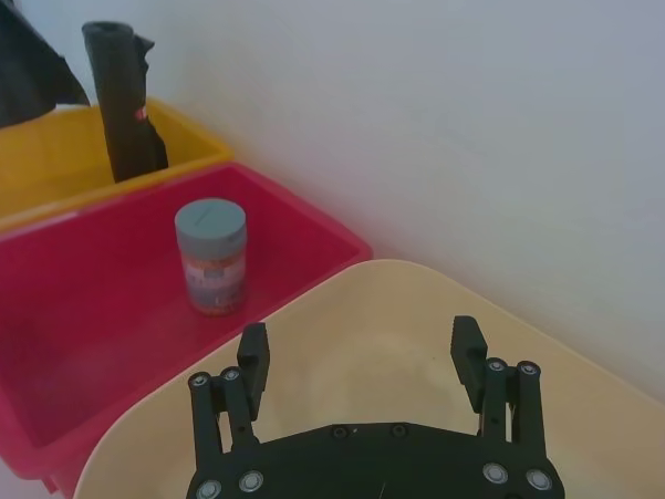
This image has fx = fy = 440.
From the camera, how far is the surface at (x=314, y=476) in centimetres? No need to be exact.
10 centimeters
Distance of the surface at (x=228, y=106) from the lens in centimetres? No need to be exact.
43 centimeters
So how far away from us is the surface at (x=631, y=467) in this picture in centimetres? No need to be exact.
23 centimeters
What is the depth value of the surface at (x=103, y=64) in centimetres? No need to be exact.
35 centimeters
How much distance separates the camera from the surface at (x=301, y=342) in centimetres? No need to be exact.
29 centimeters
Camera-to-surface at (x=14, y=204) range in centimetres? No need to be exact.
42 centimeters
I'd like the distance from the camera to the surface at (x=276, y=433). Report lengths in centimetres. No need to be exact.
27 centimeters
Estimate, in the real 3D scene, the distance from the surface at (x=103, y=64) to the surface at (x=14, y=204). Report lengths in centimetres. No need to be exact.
18 centimeters
